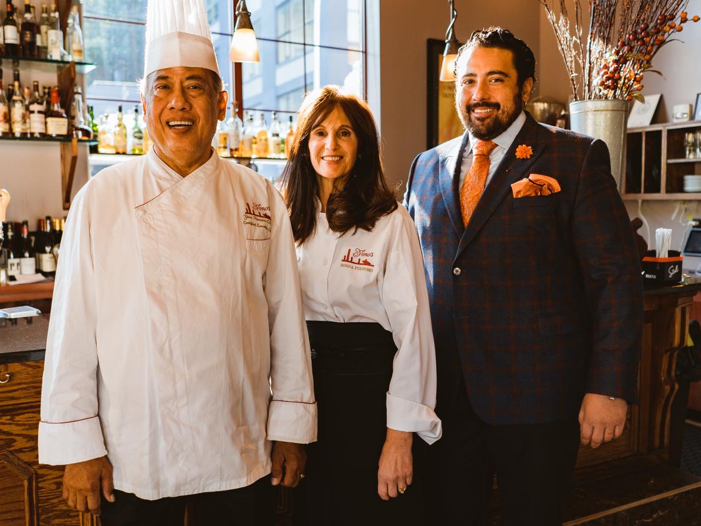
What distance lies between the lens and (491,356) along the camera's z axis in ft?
5.58

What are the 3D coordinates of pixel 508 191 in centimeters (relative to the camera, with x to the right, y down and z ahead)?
(39, -18, 170)

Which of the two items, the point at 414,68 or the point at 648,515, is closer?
the point at 648,515

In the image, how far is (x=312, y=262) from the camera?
5.35 ft

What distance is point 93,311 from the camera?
4.30 ft

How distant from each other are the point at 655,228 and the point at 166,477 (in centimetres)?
481

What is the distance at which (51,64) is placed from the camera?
3.82 m

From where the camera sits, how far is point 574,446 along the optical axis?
5.81 feet

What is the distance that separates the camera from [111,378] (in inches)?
51.5

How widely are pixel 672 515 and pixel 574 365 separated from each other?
137 centimetres

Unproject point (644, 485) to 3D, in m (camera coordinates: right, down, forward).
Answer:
(1.12, 0.85, 2.64)

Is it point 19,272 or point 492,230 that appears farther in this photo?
point 19,272

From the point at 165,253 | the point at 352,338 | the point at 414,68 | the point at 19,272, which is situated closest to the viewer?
the point at 165,253

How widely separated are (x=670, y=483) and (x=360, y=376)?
1.73 metres

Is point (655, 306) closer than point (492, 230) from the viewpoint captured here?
No

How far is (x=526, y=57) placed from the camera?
5.72ft

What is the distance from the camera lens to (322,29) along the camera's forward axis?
5134 mm

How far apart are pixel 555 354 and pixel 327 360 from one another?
560mm

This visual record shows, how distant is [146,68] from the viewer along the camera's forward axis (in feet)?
4.68

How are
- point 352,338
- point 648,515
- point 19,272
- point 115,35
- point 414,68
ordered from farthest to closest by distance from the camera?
point 414,68
point 115,35
point 19,272
point 648,515
point 352,338

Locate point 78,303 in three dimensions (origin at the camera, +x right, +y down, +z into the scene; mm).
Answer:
(-513, 76, 1288)

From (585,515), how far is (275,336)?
1548 mm

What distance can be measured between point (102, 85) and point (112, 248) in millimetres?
3359
